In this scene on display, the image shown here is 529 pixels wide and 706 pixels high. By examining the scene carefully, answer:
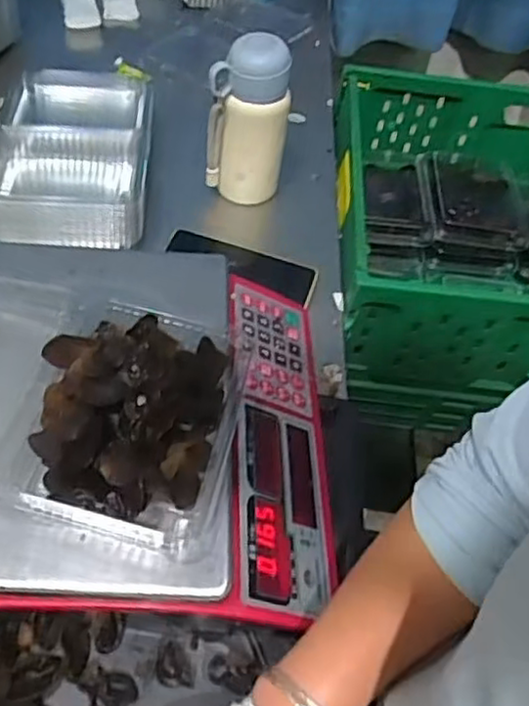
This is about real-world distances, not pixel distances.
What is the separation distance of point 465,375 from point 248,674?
1.471 feet

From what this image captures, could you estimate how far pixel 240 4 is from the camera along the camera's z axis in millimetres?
1062

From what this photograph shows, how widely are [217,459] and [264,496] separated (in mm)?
69

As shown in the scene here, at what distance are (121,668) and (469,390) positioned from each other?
51.7cm

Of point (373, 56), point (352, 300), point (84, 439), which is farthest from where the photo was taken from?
point (373, 56)

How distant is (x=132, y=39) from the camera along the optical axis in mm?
1006

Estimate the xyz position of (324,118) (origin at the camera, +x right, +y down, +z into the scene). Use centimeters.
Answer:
(8.3, -33.0, 94.3)

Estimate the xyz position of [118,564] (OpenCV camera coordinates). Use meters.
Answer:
(-0.090, 0.129, 0.421)

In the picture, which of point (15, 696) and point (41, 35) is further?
point (41, 35)

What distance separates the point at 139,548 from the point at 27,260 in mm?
282

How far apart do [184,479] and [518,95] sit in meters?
0.788

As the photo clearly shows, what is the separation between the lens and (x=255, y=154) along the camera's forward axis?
28.74 inches

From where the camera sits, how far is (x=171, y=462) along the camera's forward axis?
0.438 meters

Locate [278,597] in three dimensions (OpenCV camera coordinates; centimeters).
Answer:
(0.8, 16.4, 47.6)

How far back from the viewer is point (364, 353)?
0.793 metres

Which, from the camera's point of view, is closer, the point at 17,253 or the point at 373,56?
the point at 17,253

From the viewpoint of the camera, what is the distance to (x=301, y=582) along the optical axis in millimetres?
496

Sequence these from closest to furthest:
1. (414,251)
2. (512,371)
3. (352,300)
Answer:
(352,300)
(512,371)
(414,251)

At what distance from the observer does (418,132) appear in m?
0.994

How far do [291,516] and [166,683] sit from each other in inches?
5.65

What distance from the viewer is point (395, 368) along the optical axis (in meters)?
0.799

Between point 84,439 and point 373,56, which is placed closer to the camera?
point 84,439

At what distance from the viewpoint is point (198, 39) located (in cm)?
101.6
